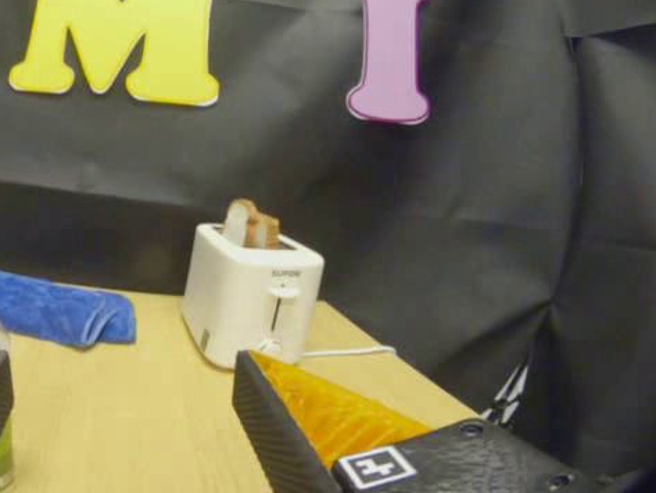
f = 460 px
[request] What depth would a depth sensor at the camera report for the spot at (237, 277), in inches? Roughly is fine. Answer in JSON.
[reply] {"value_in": 19}
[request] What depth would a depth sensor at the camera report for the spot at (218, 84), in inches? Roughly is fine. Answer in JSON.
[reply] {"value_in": 25}
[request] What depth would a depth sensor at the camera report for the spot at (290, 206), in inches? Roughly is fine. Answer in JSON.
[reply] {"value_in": 28}
